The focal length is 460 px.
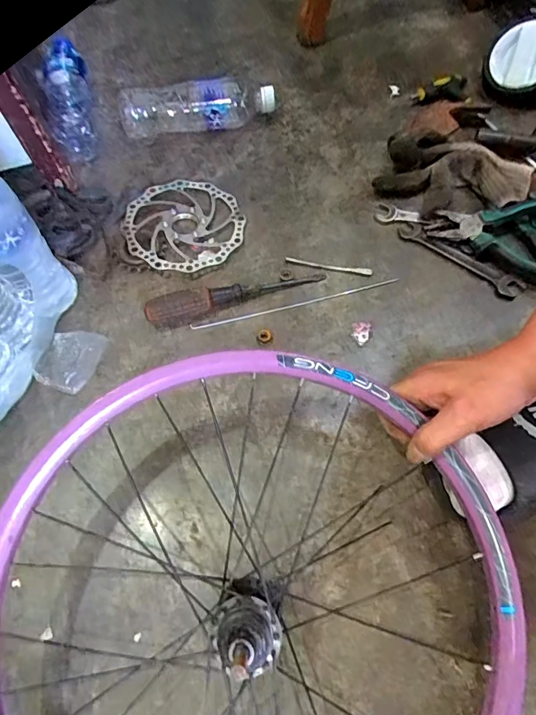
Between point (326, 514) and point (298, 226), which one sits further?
point (298, 226)

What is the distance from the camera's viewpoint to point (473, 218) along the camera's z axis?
549 millimetres

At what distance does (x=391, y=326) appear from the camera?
0.526 m

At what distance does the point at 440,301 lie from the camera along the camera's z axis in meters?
0.539

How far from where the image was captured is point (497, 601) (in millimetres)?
371

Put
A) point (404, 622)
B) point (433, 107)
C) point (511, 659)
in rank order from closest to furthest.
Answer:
point (511, 659)
point (404, 622)
point (433, 107)

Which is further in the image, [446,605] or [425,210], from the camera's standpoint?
[425,210]

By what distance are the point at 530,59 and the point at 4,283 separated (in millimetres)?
730

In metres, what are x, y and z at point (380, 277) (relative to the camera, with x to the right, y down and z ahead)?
(0.136, -0.096, 0.555)

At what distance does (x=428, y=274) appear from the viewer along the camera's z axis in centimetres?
55.0

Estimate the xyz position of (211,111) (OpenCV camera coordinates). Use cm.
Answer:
(-7.7, -33.6, 62.8)

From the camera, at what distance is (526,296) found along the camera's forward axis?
524 millimetres

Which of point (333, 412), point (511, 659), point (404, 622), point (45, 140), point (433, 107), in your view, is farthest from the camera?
point (433, 107)

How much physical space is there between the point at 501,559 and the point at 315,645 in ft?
0.570

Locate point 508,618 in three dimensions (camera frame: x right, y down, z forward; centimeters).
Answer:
(19.0, 20.6, 36.2)

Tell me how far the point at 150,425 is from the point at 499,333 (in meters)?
0.396

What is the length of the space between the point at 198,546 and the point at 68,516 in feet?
0.427

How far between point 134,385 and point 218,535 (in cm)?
17.3

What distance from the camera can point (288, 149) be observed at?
64.7 cm

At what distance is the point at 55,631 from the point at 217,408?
0.807 feet

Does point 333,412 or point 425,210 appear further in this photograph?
point 425,210

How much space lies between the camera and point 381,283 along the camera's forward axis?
551mm

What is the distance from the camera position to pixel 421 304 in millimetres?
538
